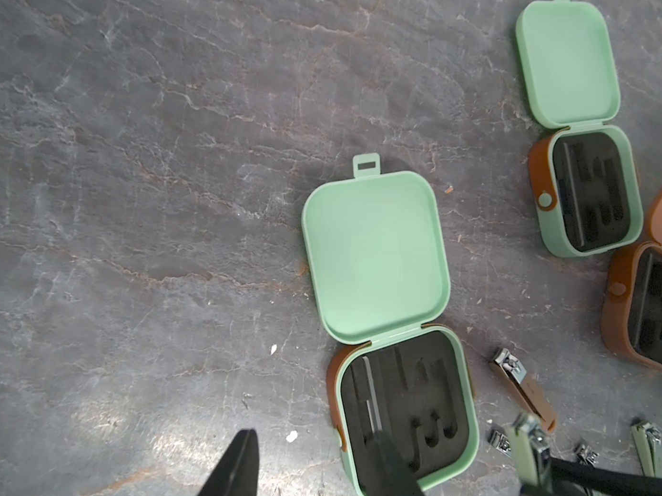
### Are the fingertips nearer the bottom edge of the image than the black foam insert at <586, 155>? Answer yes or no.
Yes.

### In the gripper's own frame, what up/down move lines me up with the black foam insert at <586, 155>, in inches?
up by 1.7

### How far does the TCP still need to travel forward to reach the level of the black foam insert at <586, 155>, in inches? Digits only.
9.8

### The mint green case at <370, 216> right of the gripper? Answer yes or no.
Yes.

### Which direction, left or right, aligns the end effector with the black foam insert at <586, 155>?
right

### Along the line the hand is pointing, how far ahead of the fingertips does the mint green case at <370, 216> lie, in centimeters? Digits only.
16.0

